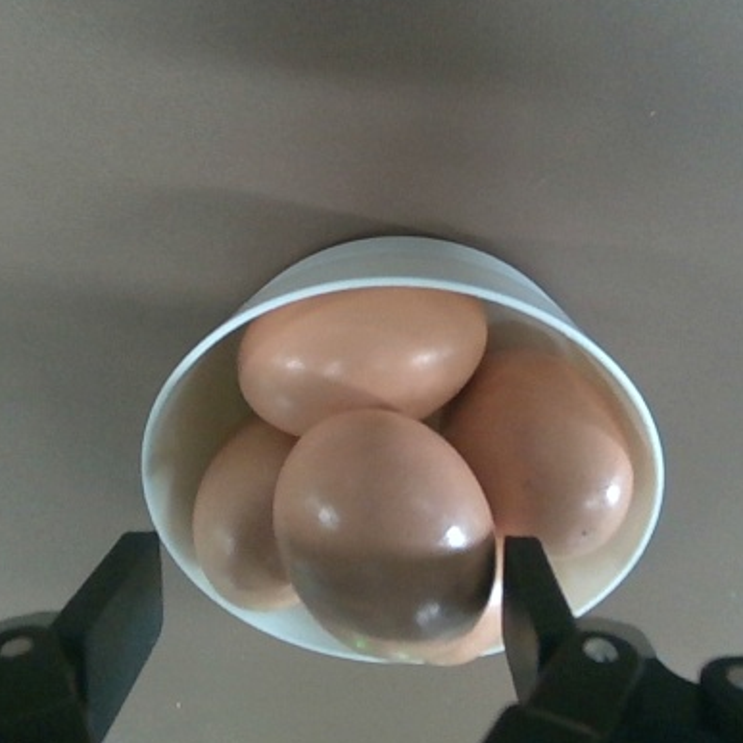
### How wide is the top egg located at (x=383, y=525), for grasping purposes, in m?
approx. 0.040 metres

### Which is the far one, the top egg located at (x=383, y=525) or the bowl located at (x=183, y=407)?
the bowl

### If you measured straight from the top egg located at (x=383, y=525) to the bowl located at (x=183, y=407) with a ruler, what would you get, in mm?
approx. 63 millimetres

